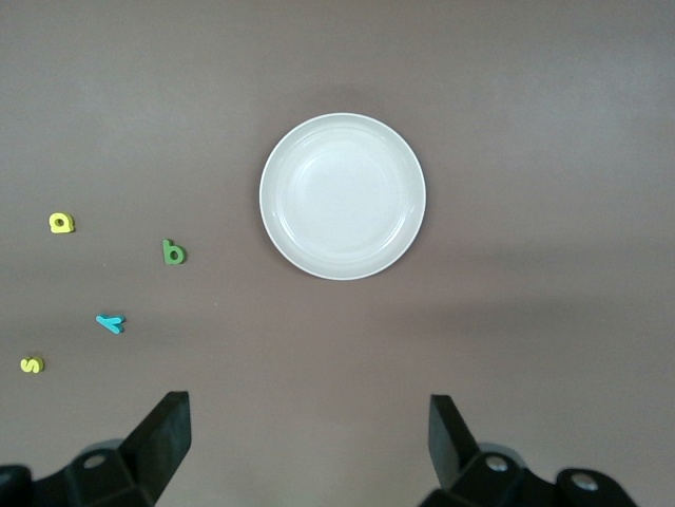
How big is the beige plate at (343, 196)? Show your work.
Real span ≈ 20.0 cm
Edge pixels: (342, 113), (342, 280)
Span in pixels = 280 − 113 = 167 px
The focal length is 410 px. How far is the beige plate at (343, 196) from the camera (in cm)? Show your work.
Distance from the camera = focal length × real span / span in pixels = 410 × 20.0 / 167 = 49.1 cm
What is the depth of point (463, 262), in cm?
52.4
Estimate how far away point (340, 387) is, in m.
0.561
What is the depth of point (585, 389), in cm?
55.9
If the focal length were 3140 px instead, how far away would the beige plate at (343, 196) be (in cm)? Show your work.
Distance from the camera = focal length × real span / span in pixels = 3140 × 20.0 / 167 = 376.0 cm
